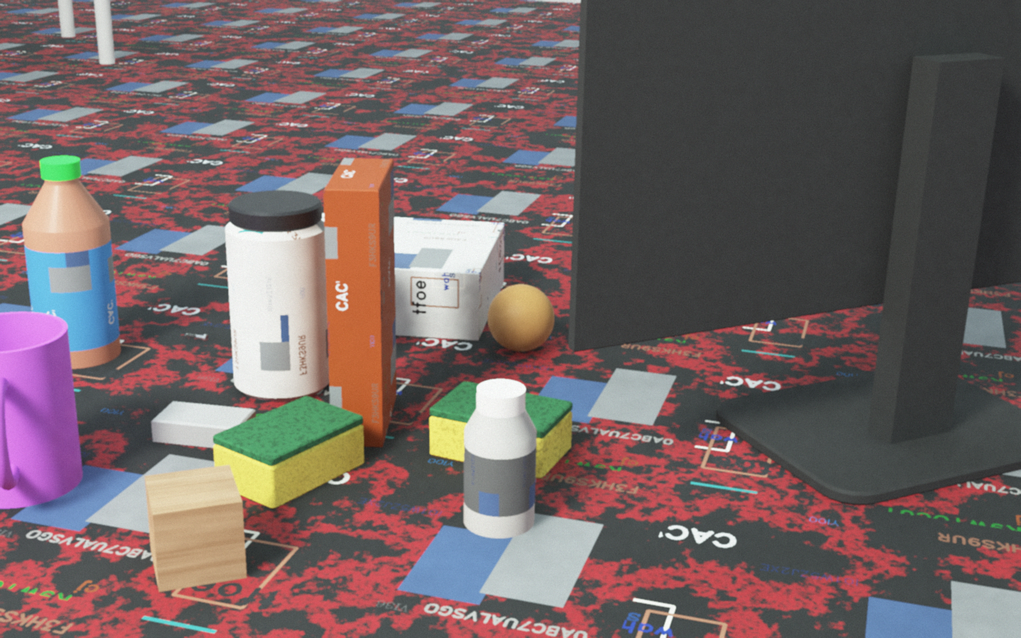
distance camera to the block near [196, 423] (centimetres): 92.7
distance from camera to the ball near [521, 317] (centimetres): 108.5
est. distance the ball near [521, 317] to the sponge near [290, 450] (centimetres): 29.4
depth to the bottle near [499, 462] (centimetres): 80.1
estimated depth of the spot at [929, 497] (centimetres): 88.1
less depth (the spot at [303, 483] vs the spot at [405, 227]): spot at [303, 483]
the sponge near [290, 450] z-depth (centimetres): 84.7
viewer distance to the spot at [4, 302] (centimetres): 121.0
